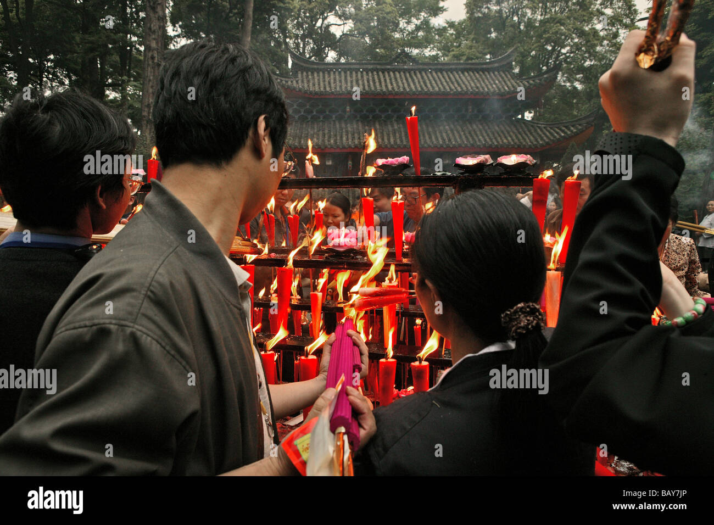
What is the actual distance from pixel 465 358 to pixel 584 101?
1131 inches

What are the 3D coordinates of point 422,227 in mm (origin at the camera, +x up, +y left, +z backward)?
(101, -190, -1302)

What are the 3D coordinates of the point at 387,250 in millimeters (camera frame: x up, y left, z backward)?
(72, -187, -2766)

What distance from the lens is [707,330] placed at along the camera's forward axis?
1.02 meters

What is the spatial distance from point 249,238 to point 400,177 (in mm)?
1243

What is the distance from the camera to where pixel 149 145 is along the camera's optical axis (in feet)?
38.3

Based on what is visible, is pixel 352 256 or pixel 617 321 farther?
pixel 352 256

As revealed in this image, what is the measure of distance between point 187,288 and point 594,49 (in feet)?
92.1

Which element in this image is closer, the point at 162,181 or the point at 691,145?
the point at 162,181

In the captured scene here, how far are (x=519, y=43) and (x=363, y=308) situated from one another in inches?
1206

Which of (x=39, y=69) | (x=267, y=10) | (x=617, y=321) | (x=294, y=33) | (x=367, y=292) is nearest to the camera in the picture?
(x=617, y=321)

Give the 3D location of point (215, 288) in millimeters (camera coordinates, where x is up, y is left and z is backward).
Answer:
(-68, 368, -1174)

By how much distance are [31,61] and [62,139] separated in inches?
764

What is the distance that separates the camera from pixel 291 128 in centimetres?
1700

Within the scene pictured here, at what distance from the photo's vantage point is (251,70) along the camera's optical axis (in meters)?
1.30

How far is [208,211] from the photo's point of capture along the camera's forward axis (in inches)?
49.7

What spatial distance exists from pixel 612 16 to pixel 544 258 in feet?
86.4

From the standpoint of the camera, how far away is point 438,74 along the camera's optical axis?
17922 mm

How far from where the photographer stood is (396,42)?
28.5 metres

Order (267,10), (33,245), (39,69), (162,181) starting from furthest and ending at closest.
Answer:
(267,10)
(39,69)
(33,245)
(162,181)

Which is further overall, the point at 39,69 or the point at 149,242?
the point at 39,69

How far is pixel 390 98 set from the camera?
53.7ft

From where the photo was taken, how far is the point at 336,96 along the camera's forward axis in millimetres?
16531
